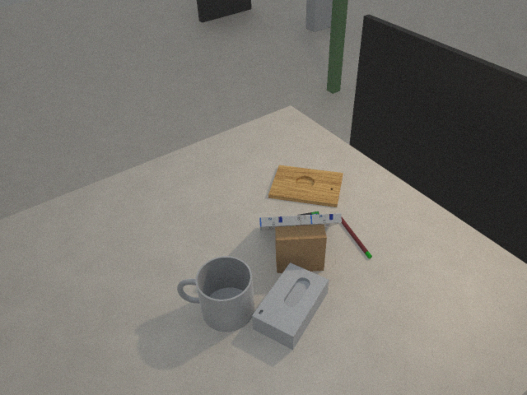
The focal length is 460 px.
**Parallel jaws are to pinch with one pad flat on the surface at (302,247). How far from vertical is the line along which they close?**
About 90°.

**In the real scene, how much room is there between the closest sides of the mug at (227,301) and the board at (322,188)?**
About 9.8 inches.

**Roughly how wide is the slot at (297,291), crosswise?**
About 1.0 inches.

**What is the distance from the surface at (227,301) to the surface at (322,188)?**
About 15.7 inches.

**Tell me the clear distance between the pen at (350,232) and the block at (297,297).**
About 4.5 inches.

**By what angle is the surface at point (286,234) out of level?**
About 0°.

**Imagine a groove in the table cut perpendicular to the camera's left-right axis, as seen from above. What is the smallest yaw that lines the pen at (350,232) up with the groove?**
About 20°.

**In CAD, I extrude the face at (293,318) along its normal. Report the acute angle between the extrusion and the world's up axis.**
About 0°.

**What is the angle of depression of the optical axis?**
About 42°.

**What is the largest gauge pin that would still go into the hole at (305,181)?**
About 1.7 inches.

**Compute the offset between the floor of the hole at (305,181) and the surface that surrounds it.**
About 0.3 inches.

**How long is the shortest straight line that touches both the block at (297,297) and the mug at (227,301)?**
About 0.5 inches.

